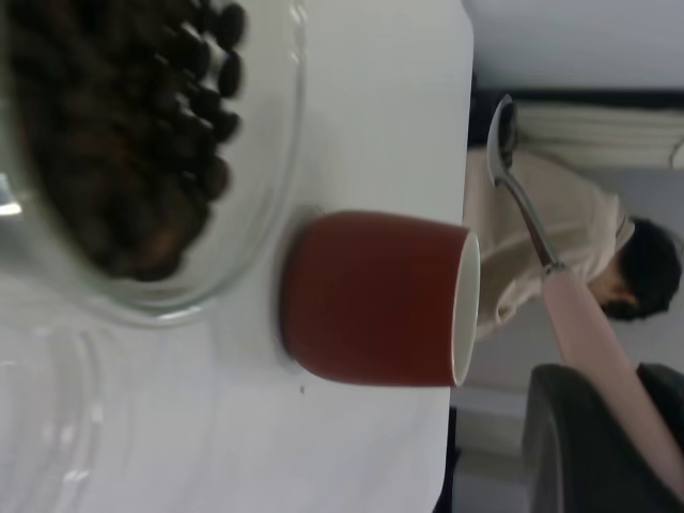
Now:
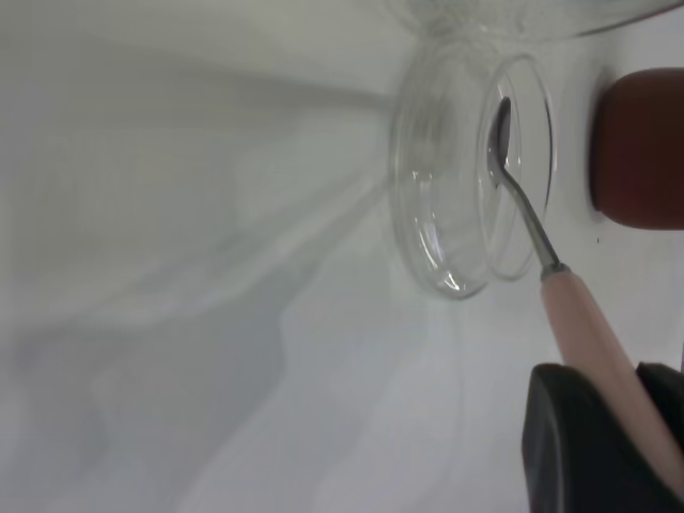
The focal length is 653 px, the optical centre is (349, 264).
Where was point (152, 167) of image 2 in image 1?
out of view
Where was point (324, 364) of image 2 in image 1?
out of view
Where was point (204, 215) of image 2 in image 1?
out of view
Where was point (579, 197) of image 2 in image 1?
[267, 349]
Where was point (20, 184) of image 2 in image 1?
out of view
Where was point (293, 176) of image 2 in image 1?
out of view
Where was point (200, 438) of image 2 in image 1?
out of view
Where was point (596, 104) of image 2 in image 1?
[291, 238]
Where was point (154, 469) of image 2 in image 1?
out of view
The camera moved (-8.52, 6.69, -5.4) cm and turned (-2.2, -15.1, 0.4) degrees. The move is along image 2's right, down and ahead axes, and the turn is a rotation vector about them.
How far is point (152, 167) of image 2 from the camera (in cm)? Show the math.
In image 1: out of view, so can't triangulate
Estimated depth ≈ 13.1 cm
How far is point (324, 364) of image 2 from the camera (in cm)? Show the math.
In image 1: out of view, so can't triangulate
Estimated depth ≈ 18.6 cm
